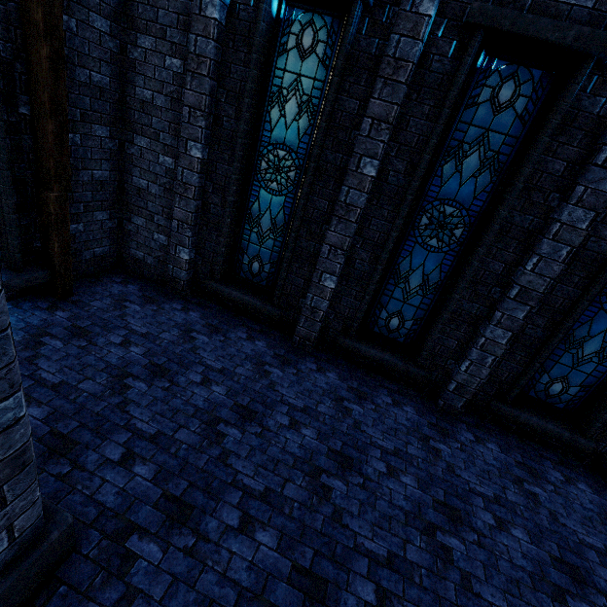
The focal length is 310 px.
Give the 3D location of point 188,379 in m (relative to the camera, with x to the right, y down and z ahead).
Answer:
(-1.75, 1.16, 4.74)

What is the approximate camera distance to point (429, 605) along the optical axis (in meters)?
3.04

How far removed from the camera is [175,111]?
5.42 m

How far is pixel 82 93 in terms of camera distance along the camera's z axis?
4986 millimetres

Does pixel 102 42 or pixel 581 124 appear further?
pixel 102 42

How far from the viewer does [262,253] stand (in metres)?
6.35

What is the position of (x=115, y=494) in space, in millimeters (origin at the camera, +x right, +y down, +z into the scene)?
(-1894, 1927, 3141)

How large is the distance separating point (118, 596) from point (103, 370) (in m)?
2.77

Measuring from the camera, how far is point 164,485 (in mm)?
3339

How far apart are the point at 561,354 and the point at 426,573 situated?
13.8 feet

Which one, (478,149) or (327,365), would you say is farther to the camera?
(327,365)

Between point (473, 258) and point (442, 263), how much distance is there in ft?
1.76

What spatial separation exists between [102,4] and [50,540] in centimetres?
684

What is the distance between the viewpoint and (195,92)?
5.14 metres

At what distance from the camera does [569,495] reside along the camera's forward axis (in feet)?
15.8

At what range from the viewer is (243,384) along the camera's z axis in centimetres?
497

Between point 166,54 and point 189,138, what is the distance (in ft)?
4.12

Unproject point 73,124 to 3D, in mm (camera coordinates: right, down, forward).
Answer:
(-3672, -2853, 5042)

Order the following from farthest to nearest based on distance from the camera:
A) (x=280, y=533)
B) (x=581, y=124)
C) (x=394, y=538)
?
1. (x=581, y=124)
2. (x=394, y=538)
3. (x=280, y=533)

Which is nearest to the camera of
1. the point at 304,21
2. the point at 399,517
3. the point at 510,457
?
the point at 399,517

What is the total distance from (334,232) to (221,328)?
113 inches

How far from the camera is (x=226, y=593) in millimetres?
2704

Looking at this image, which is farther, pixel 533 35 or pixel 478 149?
pixel 478 149
